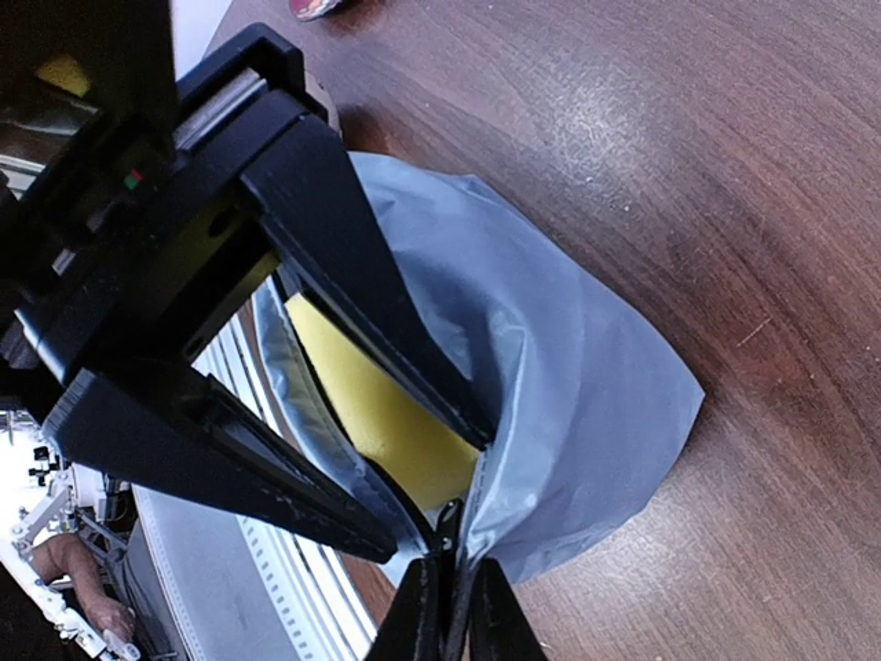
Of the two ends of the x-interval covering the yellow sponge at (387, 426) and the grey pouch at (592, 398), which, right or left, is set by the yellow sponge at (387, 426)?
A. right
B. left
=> B. left
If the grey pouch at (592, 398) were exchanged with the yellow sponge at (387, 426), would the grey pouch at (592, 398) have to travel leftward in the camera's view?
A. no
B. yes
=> B. yes
